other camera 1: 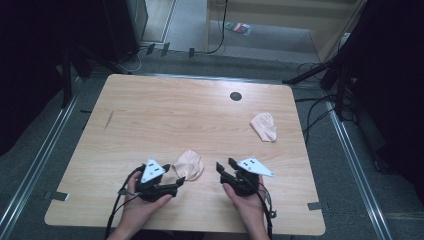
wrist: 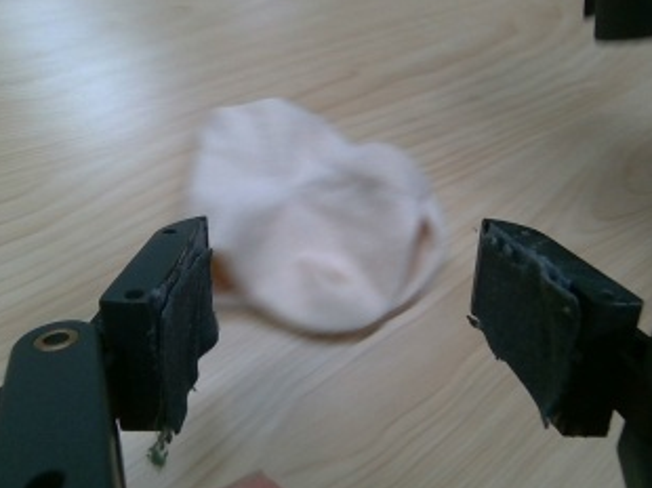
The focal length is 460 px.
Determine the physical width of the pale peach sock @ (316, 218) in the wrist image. 97 millimeters.
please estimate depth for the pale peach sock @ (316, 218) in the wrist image 165 millimeters.
